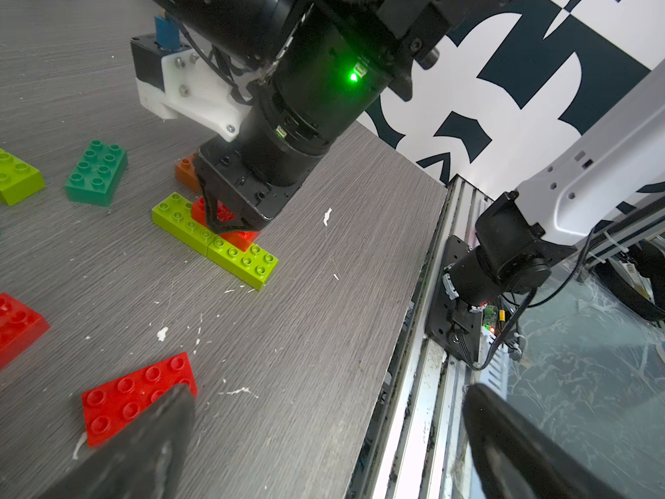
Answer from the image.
<question>How long would a straight line from the spot at <505, 228> to the spot at <313, 108> be? (in cm) Reply in plain English.</question>
<answer>Somewhere around 26.4 centimeters.</answer>
<question>Which one's nearer, the spot at <53, 370> or the spot at <159, 216>? Reply in plain English.</question>
<answer>Going with the spot at <53, 370>.</answer>
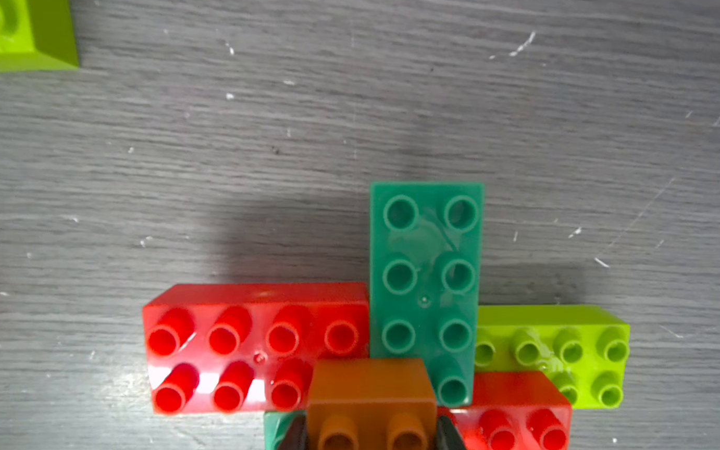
<question>How long would a straight line from the spot at <640, 421> to the spot at <536, 388> be? (in cm) Reply in plain English.</question>
<answer>Somewhere around 8.7 centimeters.</answer>
<question>Which one's nearer, the spot at <219, 123> or the spot at <640, 421>? Reply in plain English.</question>
<answer>Going with the spot at <219, 123>.</answer>
